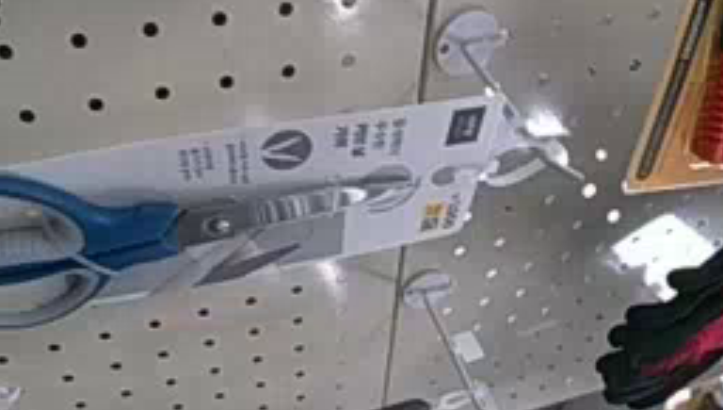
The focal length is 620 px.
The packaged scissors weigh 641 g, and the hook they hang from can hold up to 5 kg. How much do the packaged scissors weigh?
The packaged scissors weigh 641 g.
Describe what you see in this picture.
A pair of blue-handled scissors on a white card package hangs from a metal hook on a pegboard display, with other items partly visible at the right.
I'd like to know which is nearer the camera: the scissors at (52, 241) or the spot at pixel (648, 202). Return JSON.
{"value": "scissors at (52, 241)"}
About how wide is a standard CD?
A standard CD is about 12 cm across.
What is the Euclidean distance between the scissors at (52, 241) and the spot at pixel (710, 190)? Report lengths in centimetres. No need to be exact. Return JSON.
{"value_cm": 44}
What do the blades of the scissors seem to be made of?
Shiny metal
Which is nearer to us in this shot, the spot at pixel (69, 352) or the spot at pixel (320, 405)? Return JSON.
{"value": "spot at pixel (69, 352)"}
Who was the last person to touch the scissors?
I can't tell from the photo who last touched the scissors.
